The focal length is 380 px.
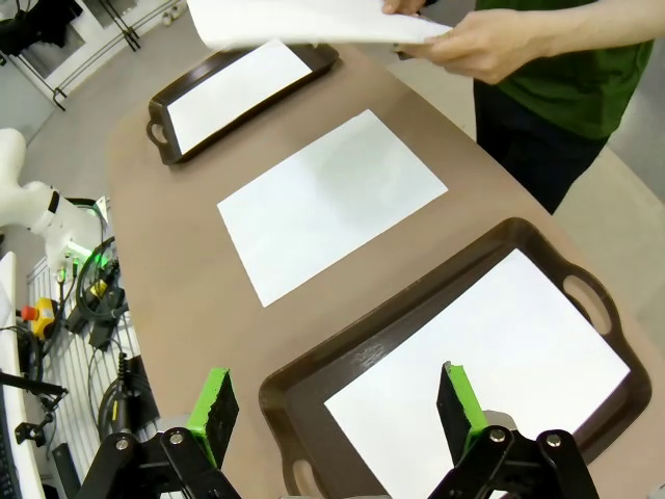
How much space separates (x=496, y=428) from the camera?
0.324 feet

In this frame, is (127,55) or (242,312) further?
(127,55)

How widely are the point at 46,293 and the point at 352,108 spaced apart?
3.172ft

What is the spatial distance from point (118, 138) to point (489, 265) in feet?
2.833

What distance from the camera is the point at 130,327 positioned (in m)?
0.713

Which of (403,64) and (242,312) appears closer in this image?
(242,312)

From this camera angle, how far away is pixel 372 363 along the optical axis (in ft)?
1.374

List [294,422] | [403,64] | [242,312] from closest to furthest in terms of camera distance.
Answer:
1. [294,422]
2. [242,312]
3. [403,64]

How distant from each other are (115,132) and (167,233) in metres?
0.443

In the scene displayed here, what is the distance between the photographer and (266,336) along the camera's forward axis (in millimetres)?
476

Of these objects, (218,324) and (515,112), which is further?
(515,112)

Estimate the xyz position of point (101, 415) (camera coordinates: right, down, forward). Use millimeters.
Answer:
(-487, 319, 634)

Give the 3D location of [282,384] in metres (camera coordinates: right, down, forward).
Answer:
(-0.061, 0.143, 0.426)

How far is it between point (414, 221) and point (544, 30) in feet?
0.961

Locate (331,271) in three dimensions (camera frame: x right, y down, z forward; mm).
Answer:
(-3, 12, 488)

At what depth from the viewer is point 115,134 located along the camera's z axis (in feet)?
2.635

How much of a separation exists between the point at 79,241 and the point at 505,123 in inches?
39.33

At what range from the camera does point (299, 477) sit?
0.374m

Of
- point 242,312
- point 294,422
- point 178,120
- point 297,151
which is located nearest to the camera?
point 294,422

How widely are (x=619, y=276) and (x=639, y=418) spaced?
1142mm

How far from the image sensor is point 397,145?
1.780 ft

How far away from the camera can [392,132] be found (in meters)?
0.556

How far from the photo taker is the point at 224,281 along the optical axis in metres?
0.529
